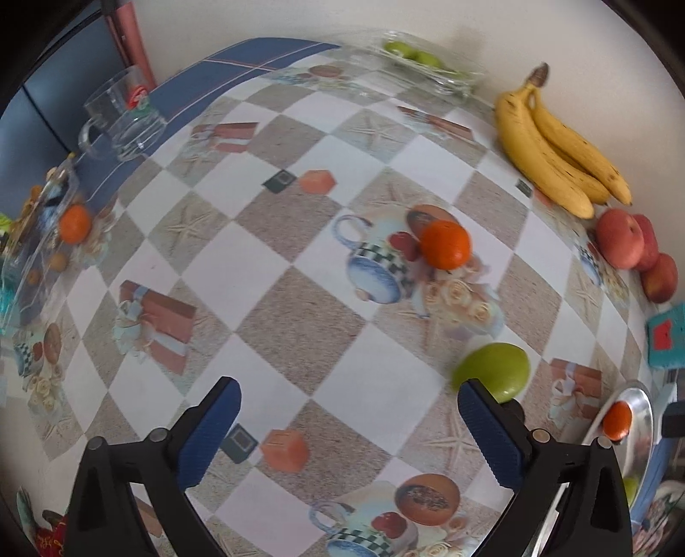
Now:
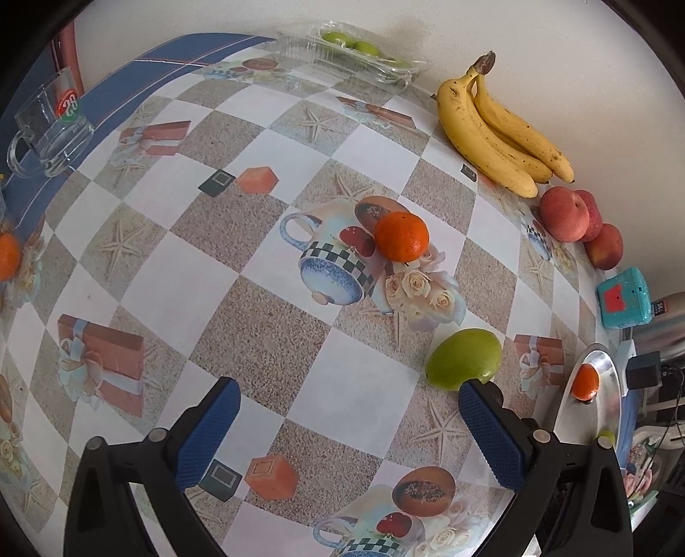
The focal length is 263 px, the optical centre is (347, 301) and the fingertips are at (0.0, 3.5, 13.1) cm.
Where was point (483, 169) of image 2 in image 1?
[539, 185]
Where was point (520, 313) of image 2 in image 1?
[561, 336]
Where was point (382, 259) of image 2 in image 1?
[426, 266]
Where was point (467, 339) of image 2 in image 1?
[496, 352]
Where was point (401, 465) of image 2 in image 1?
[410, 466]
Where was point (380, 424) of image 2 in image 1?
[397, 422]
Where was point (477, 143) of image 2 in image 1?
[533, 158]
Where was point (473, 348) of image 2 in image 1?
[500, 361]
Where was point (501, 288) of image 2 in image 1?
[544, 307]
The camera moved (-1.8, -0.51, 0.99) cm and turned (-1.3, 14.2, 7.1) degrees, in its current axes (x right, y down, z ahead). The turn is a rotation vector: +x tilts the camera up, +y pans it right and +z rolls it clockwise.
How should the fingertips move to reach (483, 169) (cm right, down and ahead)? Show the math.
In image 1: (539, 185)
Lens distortion: too large to triangulate
Estimated depth ≈ 23.9 cm
Right of the camera ≈ 15.4 cm
Down from the camera ≈ -14.8 cm
From the fingertips = (right, down, depth) - fingertips = (15.4, -14.8, 23.9) - (0.0, 3.5, 13.1) = (15.4, -18.3, 10.8) cm
Between the fingers? no
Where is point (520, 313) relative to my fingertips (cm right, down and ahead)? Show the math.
In image 1: (561, 336)
Lens distortion: too large to triangulate
Estimated depth ≈ 20.4 cm
Right of the camera ≈ 16.0 cm
Down from the camera ≈ 1.1 cm
From the fingertips = (right, down, depth) - fingertips = (16.0, 1.1, 20.4) - (0.0, 3.5, 13.1) = (16.0, -2.4, 7.3) cm
Between the fingers? no
